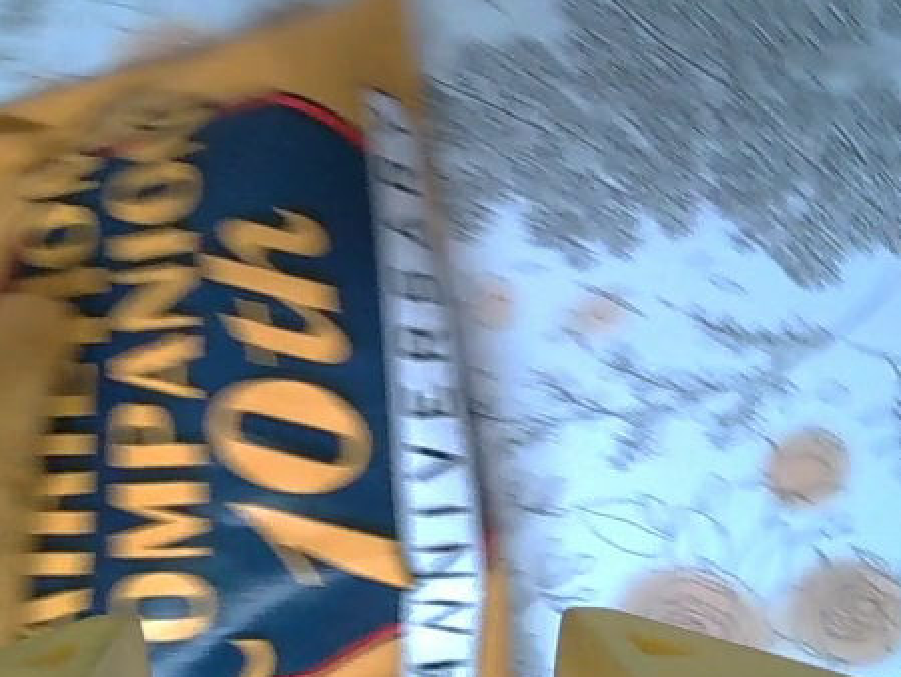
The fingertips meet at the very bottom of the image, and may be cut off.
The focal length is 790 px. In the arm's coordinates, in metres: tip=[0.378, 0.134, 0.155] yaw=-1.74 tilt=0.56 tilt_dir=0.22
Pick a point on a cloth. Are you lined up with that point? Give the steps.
Cloth: pixel (701, 69)
Going straight down, the gripper lands at: (443, 524)
Error right in the image ≈ 0.071 m
Error up in the image ≈ 0.120 m
Image right, in the arm's axes = (cos(yaw), sin(yaw)) = (cos(-1.74), sin(-1.74)) = (-0.168, -0.986)
Image up, in the arm's axes = (-sin(yaw), cos(yaw)) = (0.986, -0.168)
Move = error right × image right + error up × image up = 0.071 × (-0.168, -0.986) + 0.120 × (0.986, -0.168) = (0.106, -0.090) m
Target = tip + move = (0.378, 0.134) + (0.106, -0.090) = (0.484, 0.044) m
Length of the move = √(0.106² + (-0.090)²) = 0.139 m
Lined up (within 0.02 m)? 0.139 ≥ 0.02, so no
